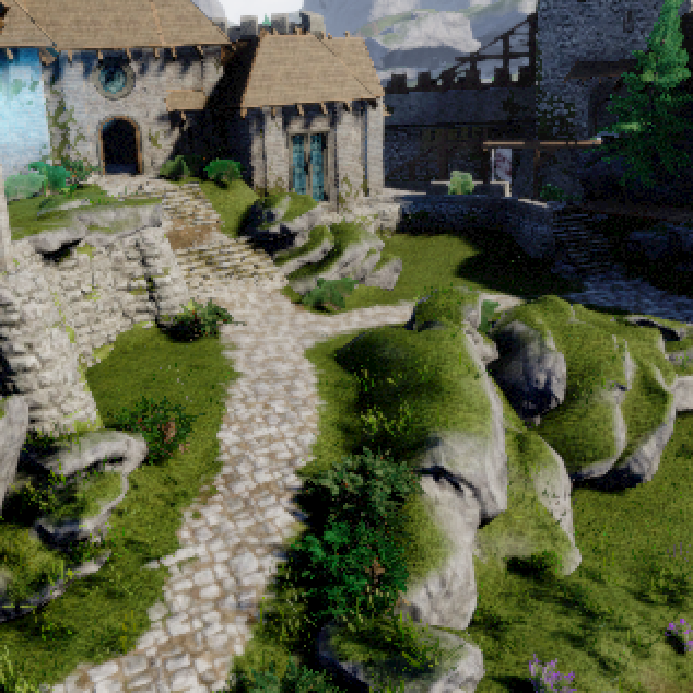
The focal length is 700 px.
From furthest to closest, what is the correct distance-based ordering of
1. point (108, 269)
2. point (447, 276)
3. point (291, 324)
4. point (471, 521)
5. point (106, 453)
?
point (447, 276) → point (291, 324) → point (108, 269) → point (471, 521) → point (106, 453)

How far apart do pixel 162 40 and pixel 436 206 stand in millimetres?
16376

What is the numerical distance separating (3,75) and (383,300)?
691 inches

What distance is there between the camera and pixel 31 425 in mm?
14124

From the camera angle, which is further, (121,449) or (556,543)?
(556,543)

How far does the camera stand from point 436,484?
15.3m

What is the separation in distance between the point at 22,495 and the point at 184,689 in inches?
186

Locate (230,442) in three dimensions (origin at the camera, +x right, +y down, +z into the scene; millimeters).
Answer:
(-2762, 2113, 16510)

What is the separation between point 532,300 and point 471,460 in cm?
1182

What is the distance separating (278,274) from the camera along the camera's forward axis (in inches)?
1075

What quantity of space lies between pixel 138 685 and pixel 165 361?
10.7m

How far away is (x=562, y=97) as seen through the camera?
52.6 m

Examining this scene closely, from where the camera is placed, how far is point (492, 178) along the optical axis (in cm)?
5322

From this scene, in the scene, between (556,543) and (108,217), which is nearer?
(556,543)

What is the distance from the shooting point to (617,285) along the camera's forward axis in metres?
30.2

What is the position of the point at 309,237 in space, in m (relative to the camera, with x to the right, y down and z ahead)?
(-1.61, -4.61, 28.39)

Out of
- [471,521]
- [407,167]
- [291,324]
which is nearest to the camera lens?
[471,521]

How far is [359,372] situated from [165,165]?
17.0 m

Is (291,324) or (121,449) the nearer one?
(121,449)

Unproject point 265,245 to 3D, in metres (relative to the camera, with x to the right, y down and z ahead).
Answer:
(-3.44, -4.29, 28.61)

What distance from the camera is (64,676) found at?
11177mm

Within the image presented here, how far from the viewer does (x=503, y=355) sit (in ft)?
71.7

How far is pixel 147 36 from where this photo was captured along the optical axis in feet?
98.0
